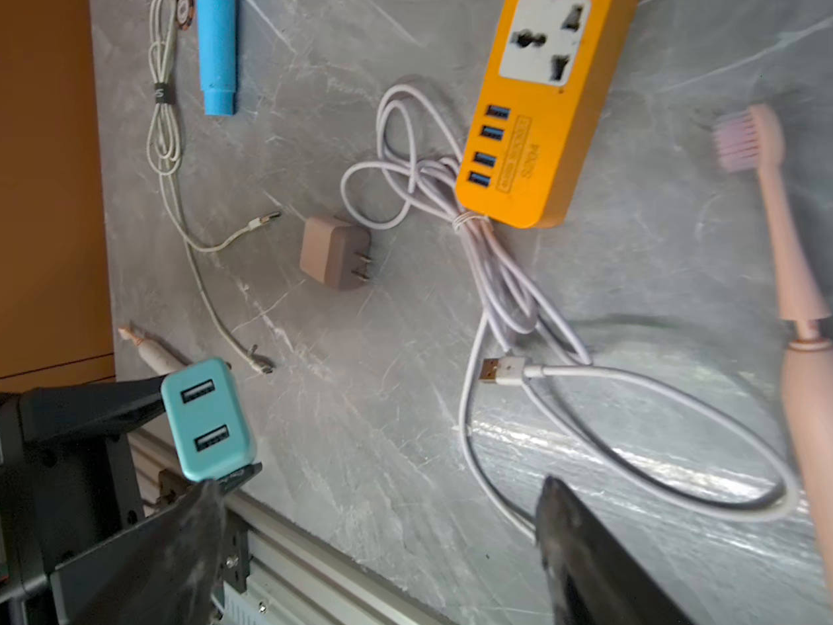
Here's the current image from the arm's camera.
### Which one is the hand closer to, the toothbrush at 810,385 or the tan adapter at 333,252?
The toothbrush.

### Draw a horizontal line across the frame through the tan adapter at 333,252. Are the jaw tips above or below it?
Below.

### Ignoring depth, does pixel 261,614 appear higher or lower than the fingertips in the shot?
Lower.

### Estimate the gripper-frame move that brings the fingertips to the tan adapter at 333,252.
3.4 cm left, then 5.0 cm down, then 21.0 cm forward.

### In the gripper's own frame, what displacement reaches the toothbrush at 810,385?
15.1 cm right, then 2.2 cm down, then 5.9 cm forward.

